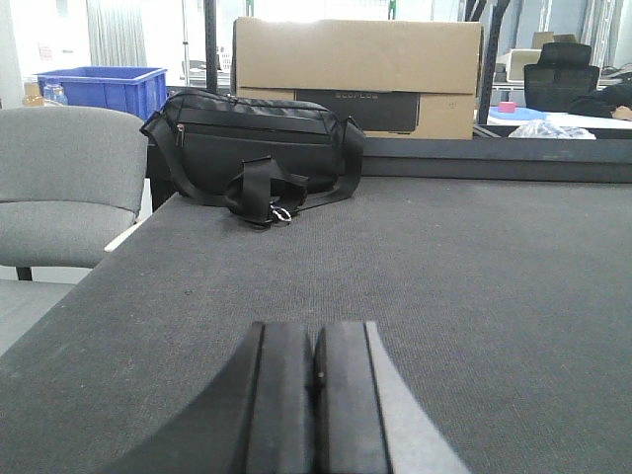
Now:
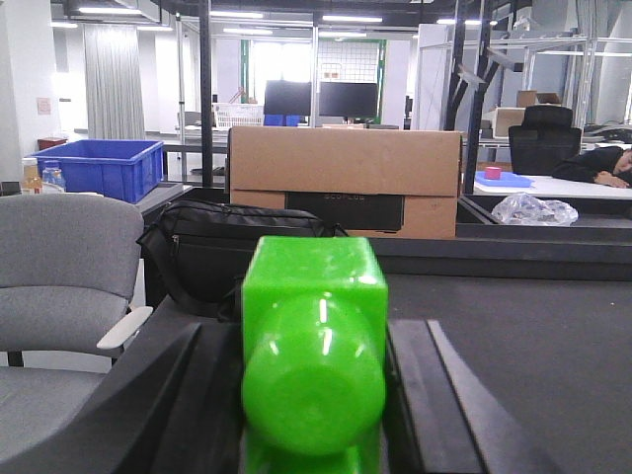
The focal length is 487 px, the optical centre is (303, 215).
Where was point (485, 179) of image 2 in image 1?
[499, 112]
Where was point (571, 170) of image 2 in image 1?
[588, 105]
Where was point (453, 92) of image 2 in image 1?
[470, 14]
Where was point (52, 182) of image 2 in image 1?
[54, 99]
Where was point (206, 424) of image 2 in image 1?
on the gripper
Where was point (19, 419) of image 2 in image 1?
[28, 324]
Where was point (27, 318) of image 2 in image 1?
[34, 232]
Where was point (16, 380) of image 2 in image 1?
[26, 292]
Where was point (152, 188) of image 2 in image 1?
hidden
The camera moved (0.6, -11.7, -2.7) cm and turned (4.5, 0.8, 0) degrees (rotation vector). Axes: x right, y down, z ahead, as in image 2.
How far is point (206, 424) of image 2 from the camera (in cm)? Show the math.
In image 1: it moves with the camera, so can't triangulate
Estimated depth ≈ 7.9 cm
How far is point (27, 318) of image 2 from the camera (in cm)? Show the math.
In image 1: (34, 232)
Lens distortion: small
With the camera's turn undone = (34, 232) rotated by (-4.5, -0.8, 0) degrees = (23, 271)
Disparity in y = 271 − 318 = -47 px
Pixels from centre = 271 − 215 = 56 px
Depth = (focal length × move down − pixels from centre × move ahead) ÷ disparity = (487 × (-11.7) − 56 × (-2.7)) ÷ (-47) = (-5697.9 − (-151.2)) ÷ (-47) = -5546.7 ÷ (-47) = 118.0 cm
